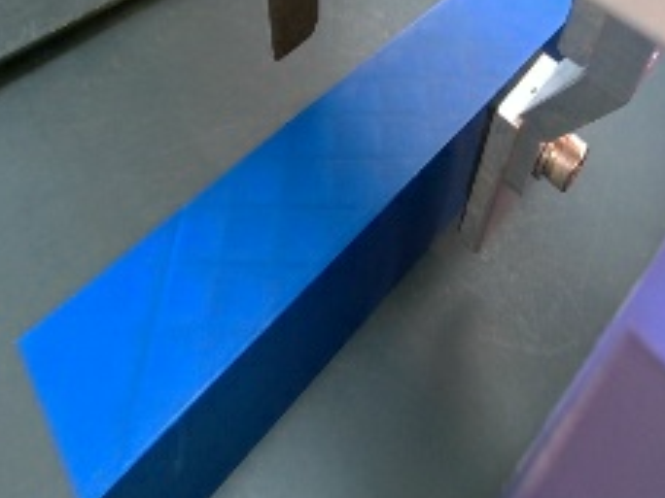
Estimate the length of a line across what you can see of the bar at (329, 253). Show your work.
Real size ≈ 5.4 cm
Edge pixels: (232, 169), (382, 299)
Size in the image = sqrt((382 - 232)^2 + (299 - 169)^2) = 198 px
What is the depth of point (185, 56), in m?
0.210
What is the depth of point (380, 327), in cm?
14.2
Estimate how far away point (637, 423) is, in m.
0.060
